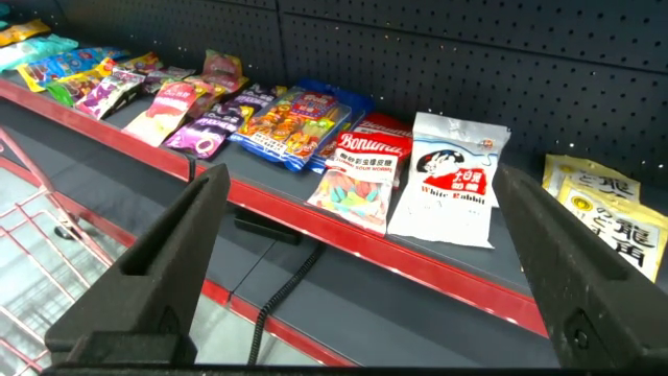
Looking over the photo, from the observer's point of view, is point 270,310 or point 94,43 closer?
point 270,310

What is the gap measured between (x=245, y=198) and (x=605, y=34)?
1.894 ft

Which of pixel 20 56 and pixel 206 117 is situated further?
pixel 20 56

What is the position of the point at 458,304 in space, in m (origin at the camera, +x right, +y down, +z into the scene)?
(0.294, 0.275, 0.830)

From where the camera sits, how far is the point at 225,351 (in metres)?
0.88

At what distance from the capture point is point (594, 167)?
56.5 centimetres

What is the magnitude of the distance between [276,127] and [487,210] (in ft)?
1.23

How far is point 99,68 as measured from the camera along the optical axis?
83.8 cm

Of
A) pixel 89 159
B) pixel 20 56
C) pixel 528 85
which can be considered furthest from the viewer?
pixel 89 159

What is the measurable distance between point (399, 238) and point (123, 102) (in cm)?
67.3

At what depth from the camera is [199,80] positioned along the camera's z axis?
767 mm

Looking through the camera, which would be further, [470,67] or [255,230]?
[255,230]

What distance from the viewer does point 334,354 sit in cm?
77.2

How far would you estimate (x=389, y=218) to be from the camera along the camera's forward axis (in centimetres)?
50.6

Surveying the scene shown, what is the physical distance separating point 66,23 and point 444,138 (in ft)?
3.95

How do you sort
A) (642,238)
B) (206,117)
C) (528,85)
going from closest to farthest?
(642,238), (528,85), (206,117)

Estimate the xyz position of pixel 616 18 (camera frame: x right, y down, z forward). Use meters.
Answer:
(0.365, -0.226, 0.452)

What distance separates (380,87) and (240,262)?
1.917 ft

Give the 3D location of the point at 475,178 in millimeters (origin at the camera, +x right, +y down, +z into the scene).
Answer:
(202, -17, 503)

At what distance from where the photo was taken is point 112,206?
1063 millimetres

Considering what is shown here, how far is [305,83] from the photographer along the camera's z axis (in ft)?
2.35

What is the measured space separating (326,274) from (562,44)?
2.240ft

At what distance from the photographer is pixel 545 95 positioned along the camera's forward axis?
551 mm
